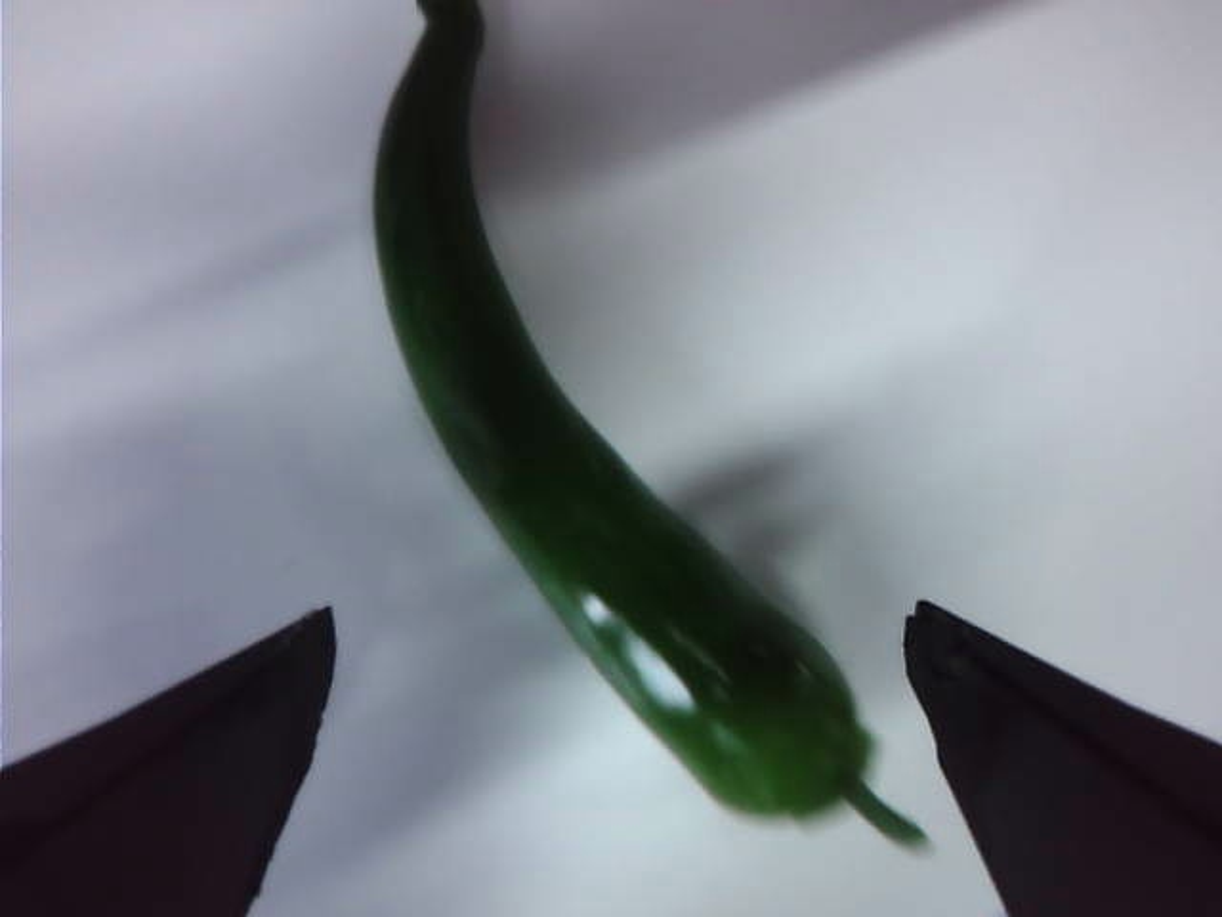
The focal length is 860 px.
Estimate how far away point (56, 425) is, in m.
0.165
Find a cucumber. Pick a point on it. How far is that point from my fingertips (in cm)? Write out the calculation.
Where the fingertips would meet: pixel (624, 635), depth: about 13.3 cm
Cucumber: pixel (554, 459), depth: about 14.0 cm
Ahead = object depth - fingertip depth = 14.0 - 13.3 = 0.7 cm
Right of the fingertips: about -1.1 cm
Down from the fingertips: about -2.7 cm
Straight-line distance = sqrt(ahead^2 + right^2 + down^2) = sqrt(0.7^2 + (-1.1)^2 + (-2.7)^2) = 3.0 cm
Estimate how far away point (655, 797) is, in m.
0.178
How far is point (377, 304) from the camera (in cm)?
17.2
